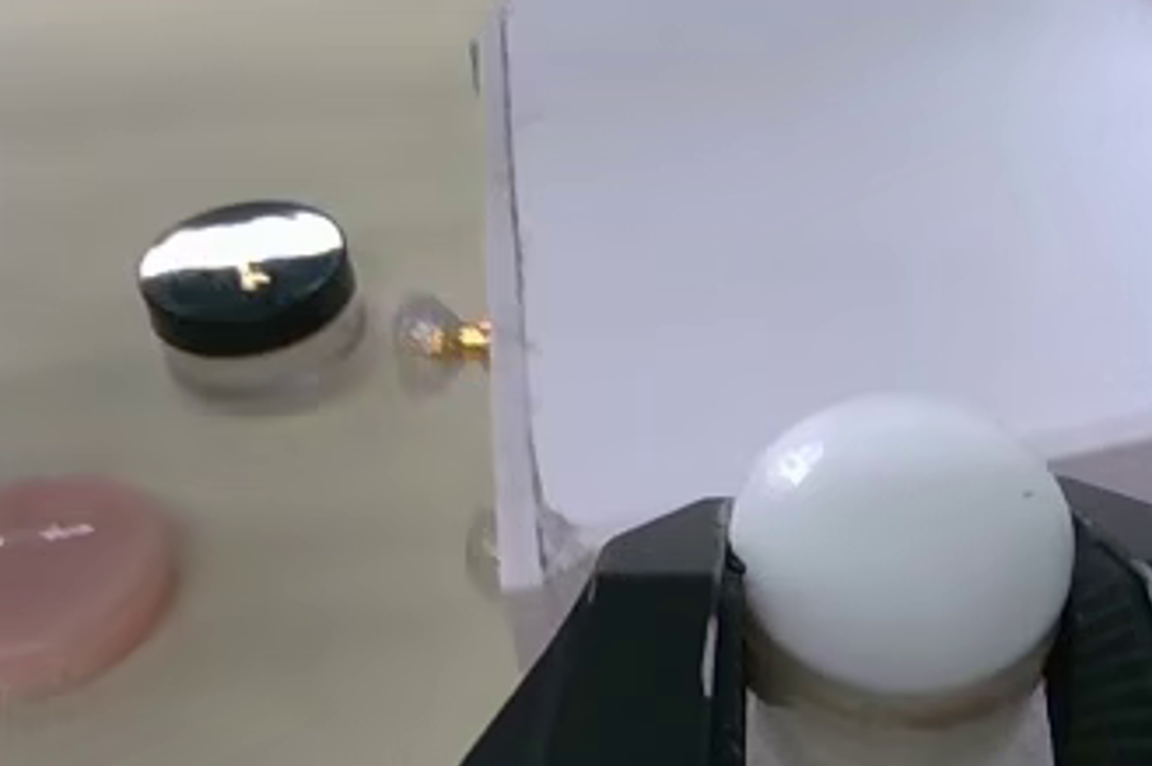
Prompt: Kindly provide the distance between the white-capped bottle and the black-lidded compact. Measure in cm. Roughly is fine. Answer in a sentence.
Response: The distance from the white-capped bottle to the black-lidded compact is 30 cm.

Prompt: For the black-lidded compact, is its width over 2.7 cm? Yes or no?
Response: yes

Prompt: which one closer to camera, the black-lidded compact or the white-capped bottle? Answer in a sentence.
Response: Comparing the black-lidded compact and the white-capped bottle, the smaller distance from the camera belongs to the white-capped bottle.

